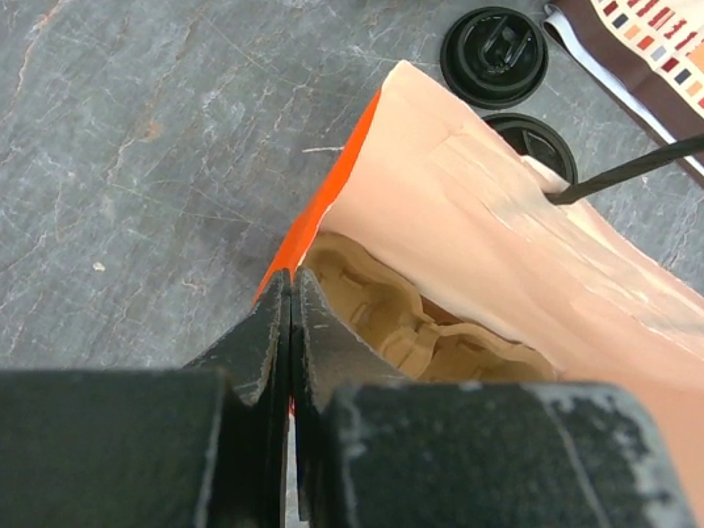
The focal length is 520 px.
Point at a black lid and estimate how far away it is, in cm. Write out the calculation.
Location: (493, 59)
Edges: (440, 57), (547, 57)
Size in the image = 547 − 440 = 107 px
Actual size ≈ 8.6 cm
Depth = focal length × actual size / size in the image = 520 × 8.6 / 107 = 41.8 cm
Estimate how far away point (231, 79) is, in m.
0.453
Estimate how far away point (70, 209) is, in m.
0.448
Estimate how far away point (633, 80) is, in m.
0.432
